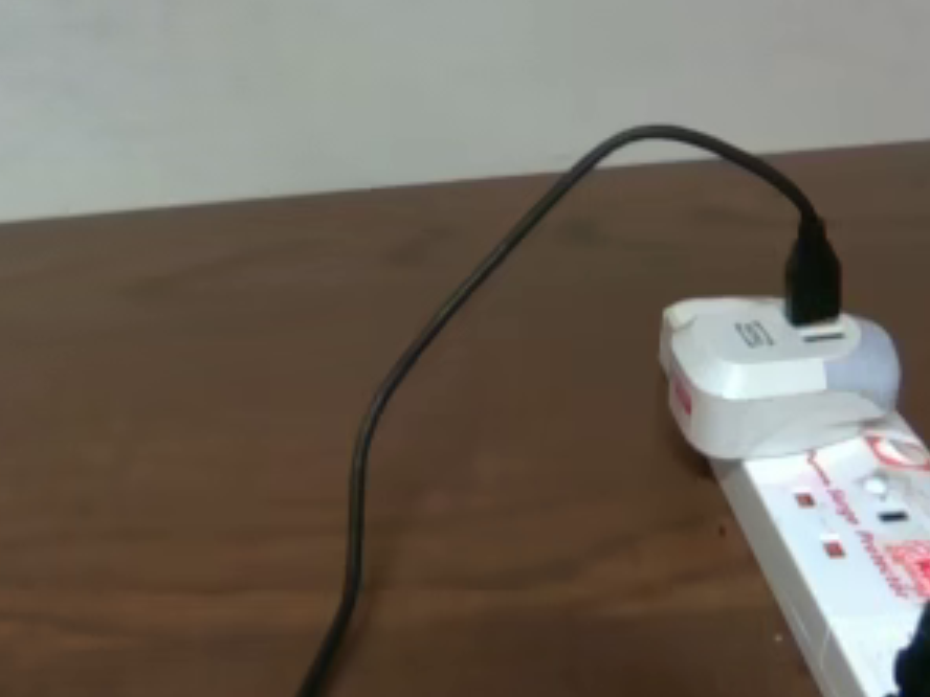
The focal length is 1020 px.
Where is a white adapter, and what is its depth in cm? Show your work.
Position in the image: (780, 384)
Edges: (670, 378), (897, 378)
Span in the image = 897 - 670 = 227 px
Real span ~ 7.1 cm
Distance from the camera = focal length * real span / span in the image = 1020 * 7.1 / 227 = 31.9 cm
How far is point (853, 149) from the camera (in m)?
0.603
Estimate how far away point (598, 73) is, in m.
0.585
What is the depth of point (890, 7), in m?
0.566
